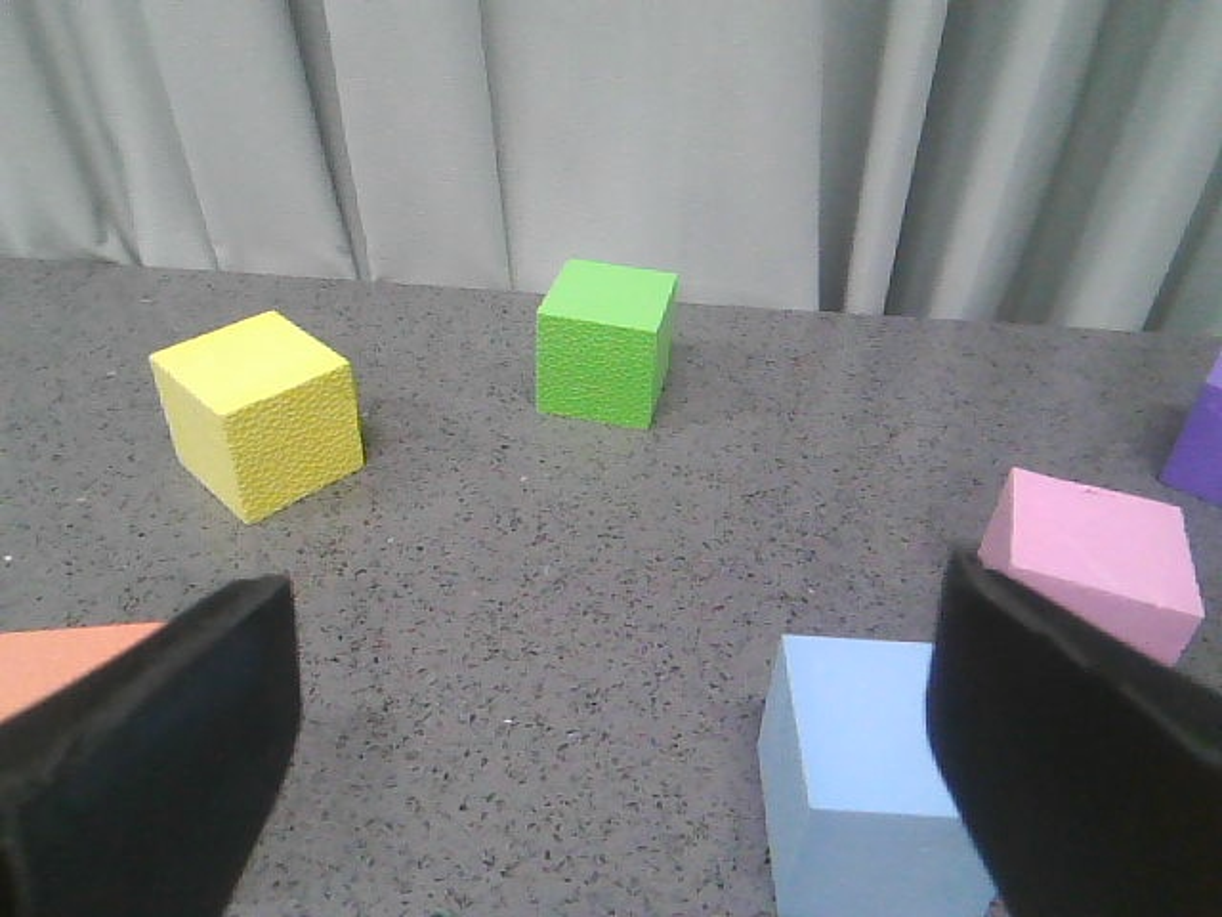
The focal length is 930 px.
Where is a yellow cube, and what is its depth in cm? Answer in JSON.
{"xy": [256, 396], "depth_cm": 38.9}
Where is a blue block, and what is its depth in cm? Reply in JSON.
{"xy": [867, 835], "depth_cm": 26.0}
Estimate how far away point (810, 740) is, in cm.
27.1
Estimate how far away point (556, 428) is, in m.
0.481
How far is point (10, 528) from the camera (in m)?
0.403
